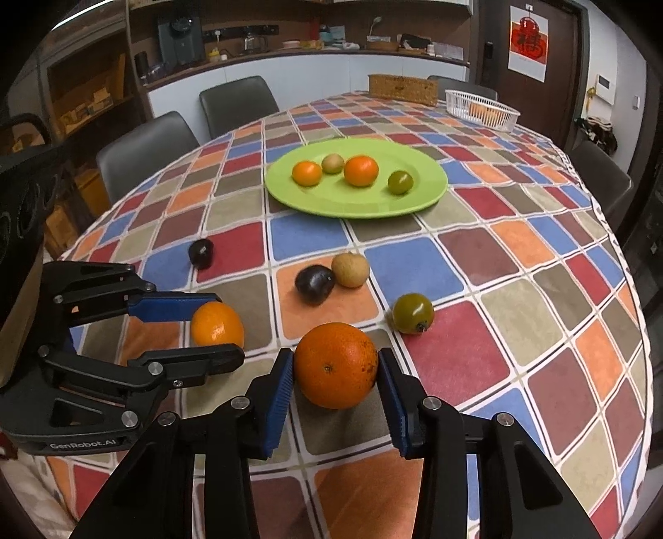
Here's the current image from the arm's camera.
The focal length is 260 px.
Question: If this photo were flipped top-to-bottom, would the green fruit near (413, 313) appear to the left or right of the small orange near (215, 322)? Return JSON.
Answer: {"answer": "right"}

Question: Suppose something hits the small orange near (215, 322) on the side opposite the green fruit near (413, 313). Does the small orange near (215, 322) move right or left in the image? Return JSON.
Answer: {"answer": "right"}

